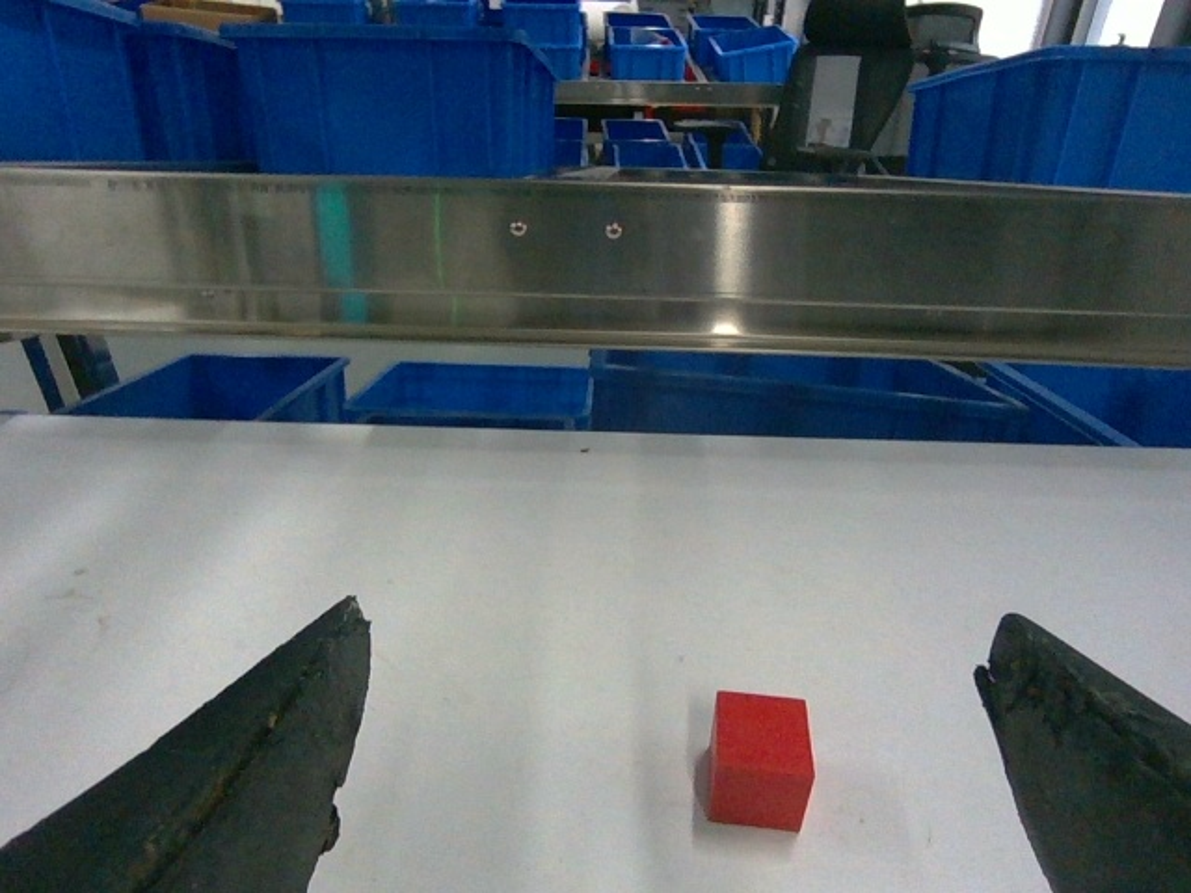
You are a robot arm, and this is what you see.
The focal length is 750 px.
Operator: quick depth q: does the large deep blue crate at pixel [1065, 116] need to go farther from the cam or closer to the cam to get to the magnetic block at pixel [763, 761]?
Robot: Closer.
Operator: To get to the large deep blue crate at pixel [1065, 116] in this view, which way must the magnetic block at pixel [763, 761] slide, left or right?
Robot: Right.
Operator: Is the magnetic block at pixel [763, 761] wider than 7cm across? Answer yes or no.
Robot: No.
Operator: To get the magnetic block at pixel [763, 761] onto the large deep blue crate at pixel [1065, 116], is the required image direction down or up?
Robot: Up.
